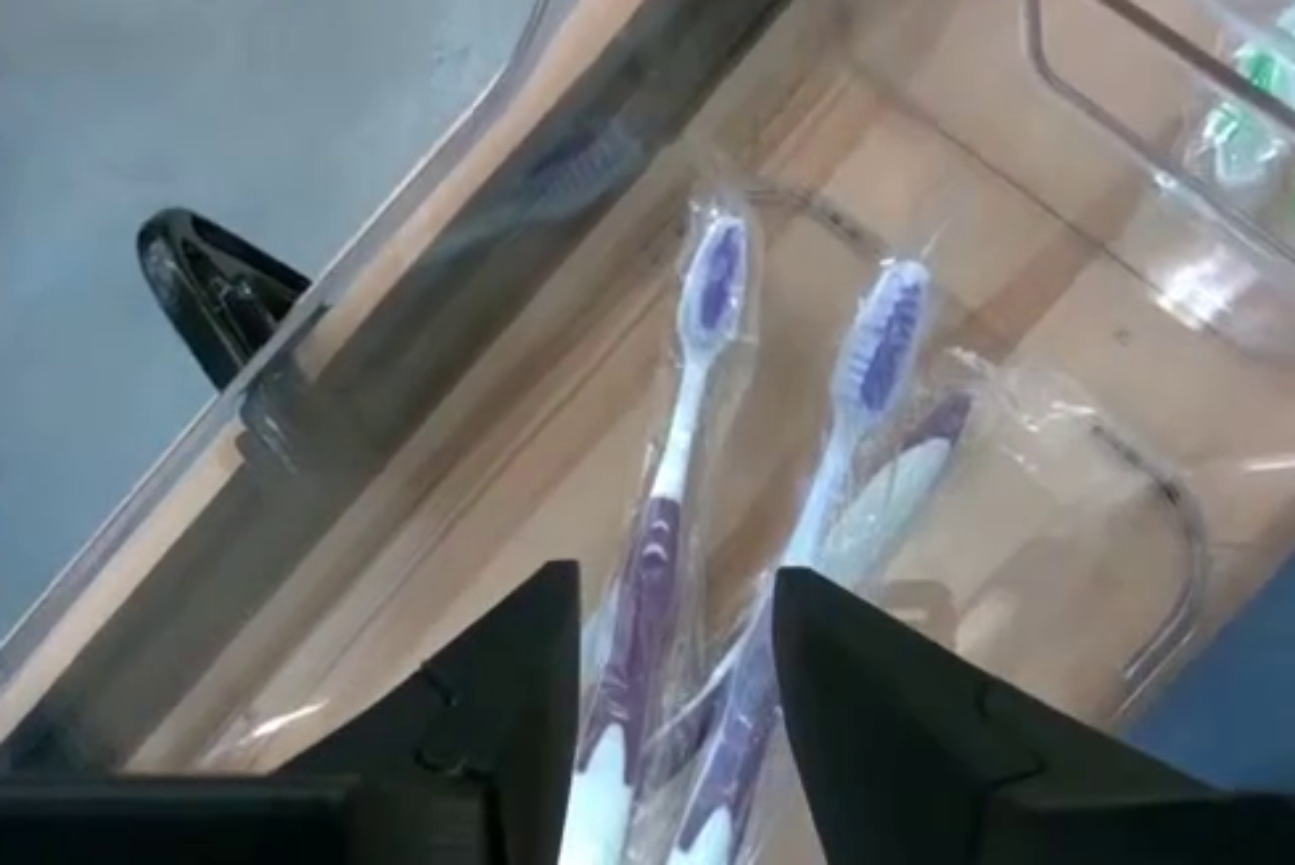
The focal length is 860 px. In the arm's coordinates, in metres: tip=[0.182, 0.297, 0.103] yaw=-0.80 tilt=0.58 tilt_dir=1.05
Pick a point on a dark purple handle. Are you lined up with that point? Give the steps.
Dark purple handle: pixel (627, 689)
Where the gripper would land: (717, 631)
Gap right in the image ≈ -0.018 m
Gap up in the image ≈ -0.012 m
Image right, in the arm's axes = (cos(yaw), sin(yaw)) = (cos(-0.80), sin(-0.80)) = (0.697, -0.717)
Image up, in the arm's axes = (-sin(yaw), cos(yaw)) = (0.717, 0.697)
Move = gap right × image right + gap up × image up = -0.018 × (0.697, -0.717) + (-0.012) × (0.717, 0.697) = (-0.021, 0.005) m
New position = tip + move = (0.182, 0.297) + (-0.021, 0.005) = (0.161, 0.302) m
Distance to move = √((-0.021)² + 0.005²) = 0.022 m
Lined up (within 0.02 m)? 0.022 ≥ 0.02, so no
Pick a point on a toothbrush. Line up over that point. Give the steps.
Toothbrush: pixel (643, 599)
Where the gripper would land: (717, 631)
Gap right in the image ≈ -0.015 m
Gap up in the image ≈ 0.006 m
Image right, in the arm's axes = (cos(yaw), sin(yaw)) = (cos(-0.80), sin(-0.80)) = (0.697, -0.717)
Image up, in the arm's axes = (-sin(yaw), cos(yaw)) = (0.717, 0.697)
Move = gap right × image right + gap up × image up = -0.015 × (0.697, -0.717) + 0.006 × (0.717, 0.697) = (-0.006, 0.015) m
New position = tip + move = (0.182, 0.297) + (-0.006, 0.015) = (0.176, 0.312) m
Distance to move = √((-0.006)² + 0.015²) = 0.016 m
Lined up before the move (within 0.02 m)? 0.016 < 0.02, so yes
